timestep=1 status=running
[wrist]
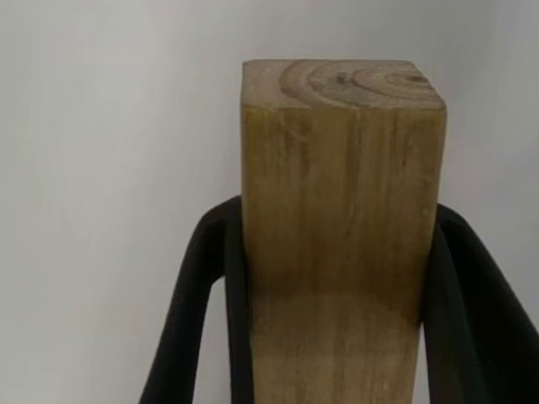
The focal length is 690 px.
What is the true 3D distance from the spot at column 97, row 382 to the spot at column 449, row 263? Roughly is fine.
Around 14 cm

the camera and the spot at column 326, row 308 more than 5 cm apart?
Yes

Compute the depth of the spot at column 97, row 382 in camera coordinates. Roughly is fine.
Around 21 cm

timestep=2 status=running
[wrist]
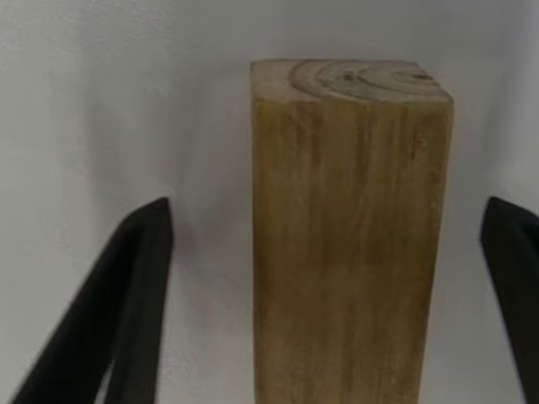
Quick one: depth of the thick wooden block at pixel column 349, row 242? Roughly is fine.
Around 11 cm

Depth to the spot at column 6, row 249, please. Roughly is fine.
Around 13 cm

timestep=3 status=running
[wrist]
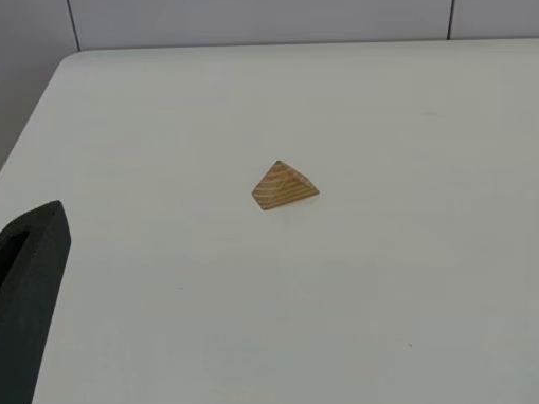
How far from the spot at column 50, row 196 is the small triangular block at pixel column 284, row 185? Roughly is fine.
Around 18 cm

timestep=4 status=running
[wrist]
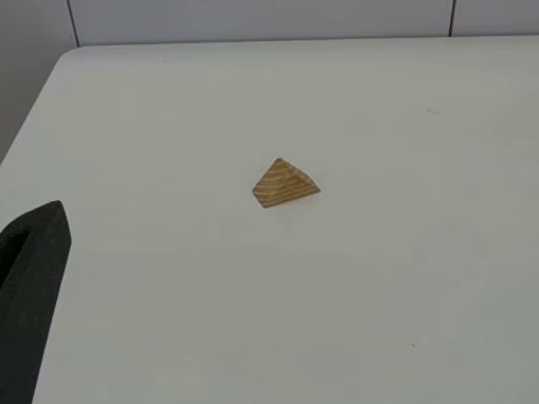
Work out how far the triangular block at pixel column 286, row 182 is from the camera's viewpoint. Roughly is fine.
Around 53 cm

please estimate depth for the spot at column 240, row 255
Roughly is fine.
Around 47 cm

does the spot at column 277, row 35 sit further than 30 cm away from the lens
Yes

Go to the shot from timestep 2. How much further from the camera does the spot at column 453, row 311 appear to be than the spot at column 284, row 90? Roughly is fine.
Around 4 cm

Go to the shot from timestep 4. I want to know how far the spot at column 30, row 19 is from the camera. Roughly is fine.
Around 74 cm

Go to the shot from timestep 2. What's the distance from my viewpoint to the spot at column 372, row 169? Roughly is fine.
Around 10 cm

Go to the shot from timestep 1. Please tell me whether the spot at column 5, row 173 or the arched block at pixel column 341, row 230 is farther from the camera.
The spot at column 5, row 173

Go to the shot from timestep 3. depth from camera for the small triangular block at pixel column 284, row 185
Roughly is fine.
Around 53 cm

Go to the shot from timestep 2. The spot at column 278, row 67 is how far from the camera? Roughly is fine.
Around 11 cm

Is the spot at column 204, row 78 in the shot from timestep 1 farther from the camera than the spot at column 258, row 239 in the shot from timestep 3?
No

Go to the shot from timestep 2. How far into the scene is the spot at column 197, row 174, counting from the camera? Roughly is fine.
Around 13 cm

